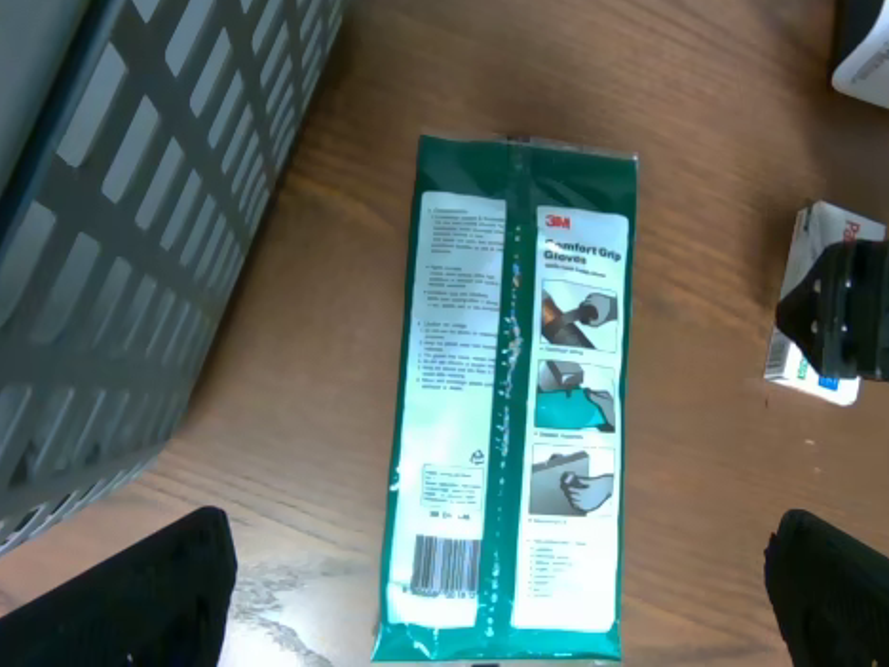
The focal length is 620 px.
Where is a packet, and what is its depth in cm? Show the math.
Location: (502, 546)
Edges: (399, 398), (621, 406)
Size in pixels = sqrt((621 - 399)**2 + (406 - 398)**2) = 222 px
Physical size ~ 12.8 cm
Depth = focal length * physical size / size in pixels = 620 * 12.8 / 222 = 35.7 cm
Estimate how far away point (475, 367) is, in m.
0.349
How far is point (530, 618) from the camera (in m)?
0.334
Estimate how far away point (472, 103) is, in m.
0.393
